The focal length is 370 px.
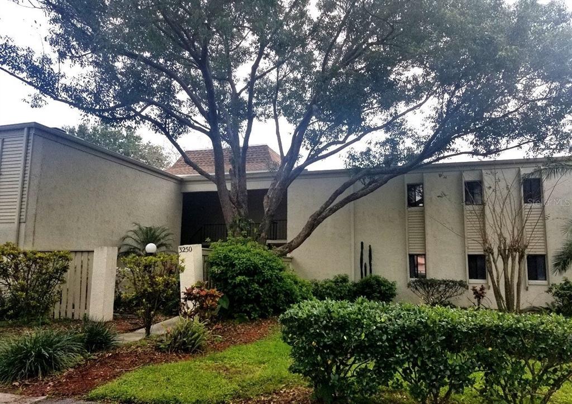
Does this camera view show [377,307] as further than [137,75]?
No

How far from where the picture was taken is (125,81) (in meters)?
11.2

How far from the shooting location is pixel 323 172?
15.5 meters

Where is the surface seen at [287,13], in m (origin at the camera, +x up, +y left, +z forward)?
(5.43, -0.06, 10.76)

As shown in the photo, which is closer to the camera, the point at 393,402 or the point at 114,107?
the point at 393,402

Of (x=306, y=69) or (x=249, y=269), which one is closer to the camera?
(x=249, y=269)

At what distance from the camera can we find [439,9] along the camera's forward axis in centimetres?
979

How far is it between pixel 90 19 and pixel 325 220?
408 inches

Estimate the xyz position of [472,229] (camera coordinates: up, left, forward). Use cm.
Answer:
(-101, -683, 1374)

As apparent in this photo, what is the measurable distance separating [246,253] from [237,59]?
7.02 m

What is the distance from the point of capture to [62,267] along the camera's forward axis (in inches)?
346

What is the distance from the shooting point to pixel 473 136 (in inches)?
466

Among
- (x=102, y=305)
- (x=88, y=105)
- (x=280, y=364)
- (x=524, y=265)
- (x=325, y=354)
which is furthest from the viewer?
(x=524, y=265)

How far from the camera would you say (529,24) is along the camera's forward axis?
9961mm

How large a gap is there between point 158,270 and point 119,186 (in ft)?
22.0

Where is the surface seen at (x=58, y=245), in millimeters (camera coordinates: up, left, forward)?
(-1216, 6299, 10391)

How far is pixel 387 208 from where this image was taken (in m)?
14.8

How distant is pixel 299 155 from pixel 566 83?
815 centimetres

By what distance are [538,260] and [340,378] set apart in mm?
12280

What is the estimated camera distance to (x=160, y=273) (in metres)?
7.35

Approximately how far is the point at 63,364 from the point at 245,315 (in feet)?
13.2

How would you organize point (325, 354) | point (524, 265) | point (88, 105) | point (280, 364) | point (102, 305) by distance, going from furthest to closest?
1. point (524, 265)
2. point (88, 105)
3. point (102, 305)
4. point (280, 364)
5. point (325, 354)

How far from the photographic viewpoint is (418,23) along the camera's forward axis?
10.4m
